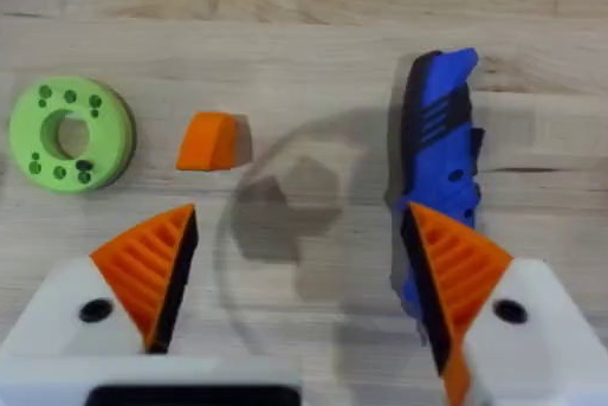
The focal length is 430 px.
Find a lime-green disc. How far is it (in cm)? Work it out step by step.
Location: (59, 96)
Opposite edges: (10, 134), (133, 134)
Size in the image = 133 - 10 = 123 px
True size ≈ 9.1 cm
Distance = focal length · true size / size in the image = 430 · 9.1 / 123 = 31.8 cm
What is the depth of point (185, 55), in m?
0.336
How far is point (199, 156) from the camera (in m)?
0.257
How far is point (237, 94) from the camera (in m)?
0.337
